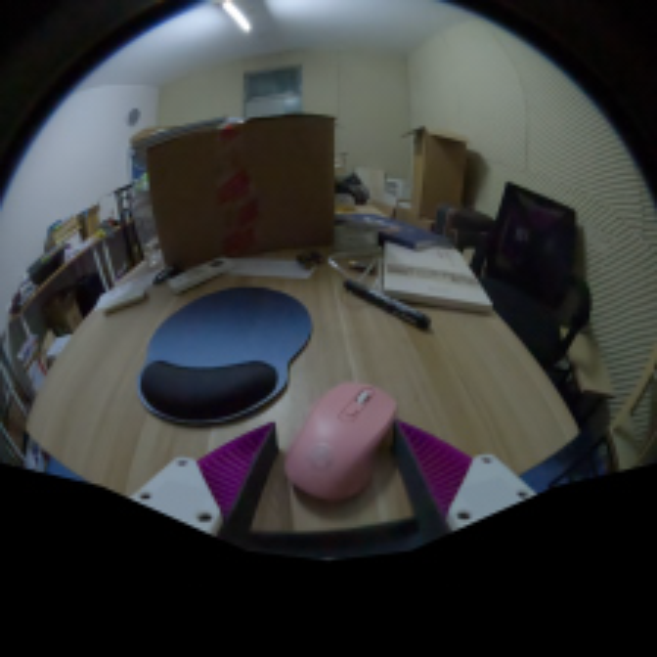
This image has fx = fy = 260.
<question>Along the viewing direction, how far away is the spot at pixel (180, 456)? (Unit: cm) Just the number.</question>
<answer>18</answer>
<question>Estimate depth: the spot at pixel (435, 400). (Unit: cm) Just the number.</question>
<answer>22</answer>
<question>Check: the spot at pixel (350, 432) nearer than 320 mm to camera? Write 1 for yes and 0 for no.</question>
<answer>1</answer>
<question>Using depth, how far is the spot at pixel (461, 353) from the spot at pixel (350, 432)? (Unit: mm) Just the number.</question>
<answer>194</answer>
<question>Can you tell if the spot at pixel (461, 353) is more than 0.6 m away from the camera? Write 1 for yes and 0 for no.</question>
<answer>0</answer>
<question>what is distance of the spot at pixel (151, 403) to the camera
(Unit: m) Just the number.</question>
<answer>0.21</answer>
